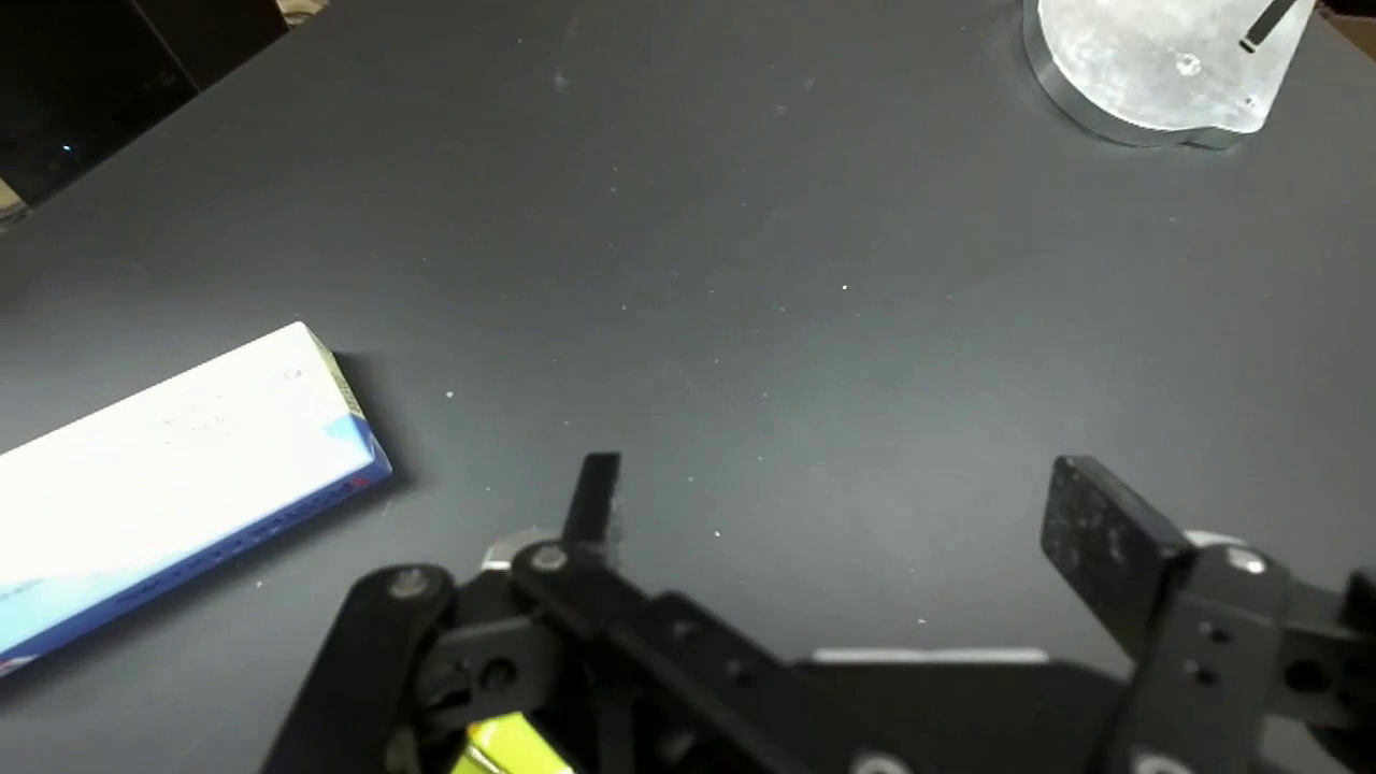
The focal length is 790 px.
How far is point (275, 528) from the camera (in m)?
0.35
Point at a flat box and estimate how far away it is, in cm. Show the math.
Location: (183, 483)
Endpoints: (110, 405), (198, 574)
Apparent span = sqrt((198 - 110)^2 + (574 - 405)^2) = 191 px
Real span: about 7.9 cm
Depth = focal length * real span / apparent span = 790 * 7.9 / 191 = 32.7 cm
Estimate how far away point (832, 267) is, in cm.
44.8
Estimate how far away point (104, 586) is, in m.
0.31
